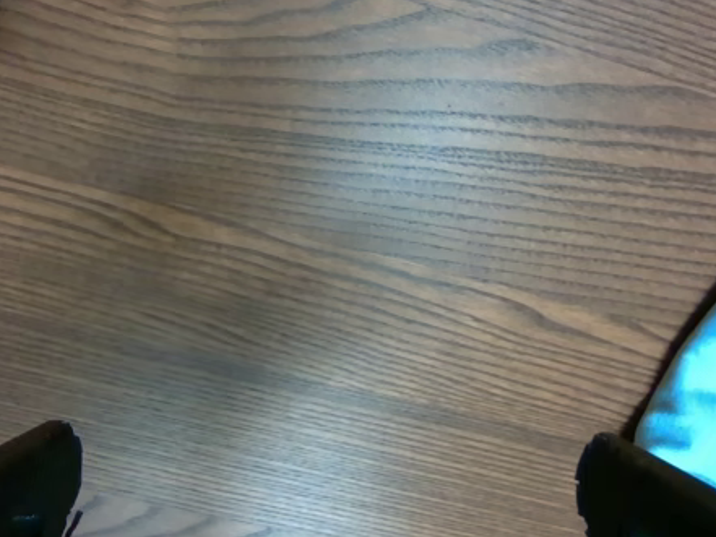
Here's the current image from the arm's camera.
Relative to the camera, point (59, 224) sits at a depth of 24.6cm.
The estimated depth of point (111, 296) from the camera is 25.6cm.
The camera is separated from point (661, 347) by 29.4cm.
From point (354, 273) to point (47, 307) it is 15.4cm.
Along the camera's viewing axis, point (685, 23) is 26.1cm out.
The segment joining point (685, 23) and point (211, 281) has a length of 26.4cm.
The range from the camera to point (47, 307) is 25.4cm.
